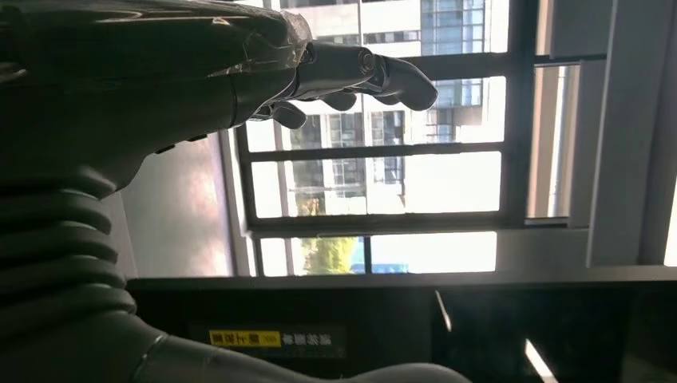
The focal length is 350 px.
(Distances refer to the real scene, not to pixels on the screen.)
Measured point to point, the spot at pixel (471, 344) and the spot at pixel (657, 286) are 18.1 centimetres apart.
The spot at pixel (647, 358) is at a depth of 33.6 centimetres.
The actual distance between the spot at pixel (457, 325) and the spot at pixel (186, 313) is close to 29.0 centimetres.
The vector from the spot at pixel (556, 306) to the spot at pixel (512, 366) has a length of 7.8 centimetres.
